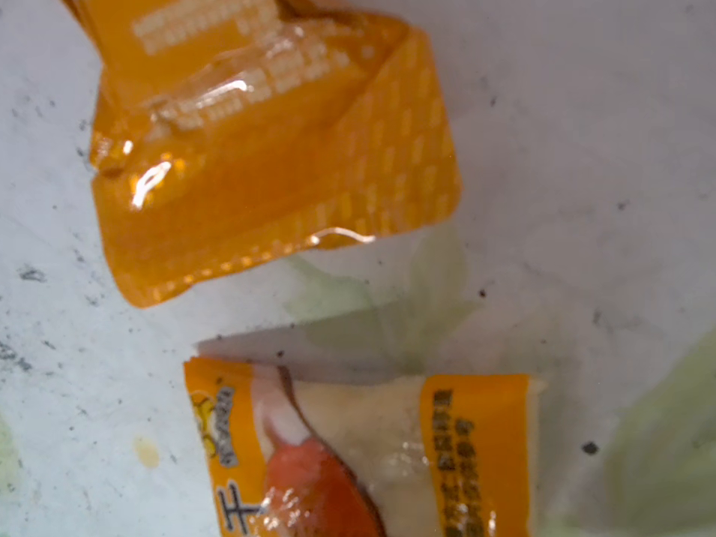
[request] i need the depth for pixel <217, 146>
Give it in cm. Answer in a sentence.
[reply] In camera coordinates, pixel <217, 146> has a depth of 9 cm.
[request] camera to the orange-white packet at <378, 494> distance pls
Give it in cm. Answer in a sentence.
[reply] The distance between the lens and the orange-white packet at <378, 494> is 9 cm.
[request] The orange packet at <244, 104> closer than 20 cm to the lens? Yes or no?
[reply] yes
